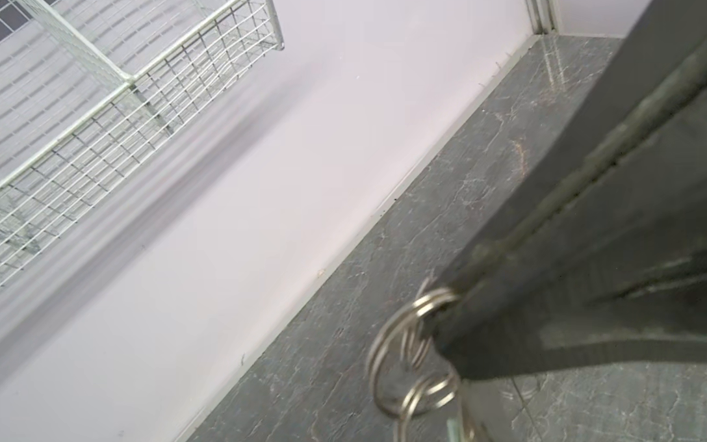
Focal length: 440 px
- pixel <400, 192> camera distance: 0.611 metres
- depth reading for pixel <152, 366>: 0.543 metres
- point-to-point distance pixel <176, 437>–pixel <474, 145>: 0.495 metres
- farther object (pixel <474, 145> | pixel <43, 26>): Pixel <474, 145>
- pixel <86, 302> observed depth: 0.502 metres
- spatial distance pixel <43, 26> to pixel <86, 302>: 0.236 metres
